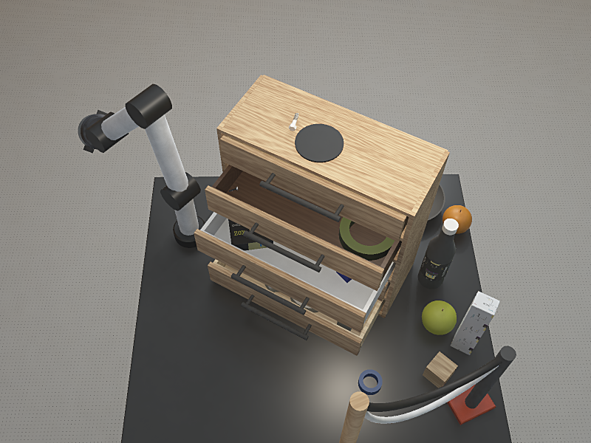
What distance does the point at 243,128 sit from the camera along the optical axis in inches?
48.25

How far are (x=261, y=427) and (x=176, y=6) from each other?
261.2 cm

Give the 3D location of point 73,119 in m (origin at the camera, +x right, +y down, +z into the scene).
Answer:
(-1.005, -0.460, 2.928)

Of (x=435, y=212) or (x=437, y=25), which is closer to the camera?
(x=435, y=212)

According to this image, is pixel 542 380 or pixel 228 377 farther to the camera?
pixel 542 380

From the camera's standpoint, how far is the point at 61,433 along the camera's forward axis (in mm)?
2165

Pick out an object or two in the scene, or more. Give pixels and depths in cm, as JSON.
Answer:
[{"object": "block", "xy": [439, 370], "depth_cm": 135.3}, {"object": "bottle", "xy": [439, 256], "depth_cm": 139.2}]

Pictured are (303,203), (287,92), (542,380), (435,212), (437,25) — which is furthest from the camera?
(437,25)

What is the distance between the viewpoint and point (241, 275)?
1513mm

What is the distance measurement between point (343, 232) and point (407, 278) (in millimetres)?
333

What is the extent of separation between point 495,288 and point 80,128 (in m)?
1.676

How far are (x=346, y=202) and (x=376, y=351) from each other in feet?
1.370

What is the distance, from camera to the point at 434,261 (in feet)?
4.631

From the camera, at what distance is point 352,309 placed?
3.978 ft

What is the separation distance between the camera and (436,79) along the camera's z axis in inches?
121.61

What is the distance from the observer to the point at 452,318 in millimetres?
1403

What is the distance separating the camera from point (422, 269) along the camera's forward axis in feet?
4.854

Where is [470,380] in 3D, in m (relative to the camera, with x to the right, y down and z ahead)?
(0.309, 0.281, 1.141)
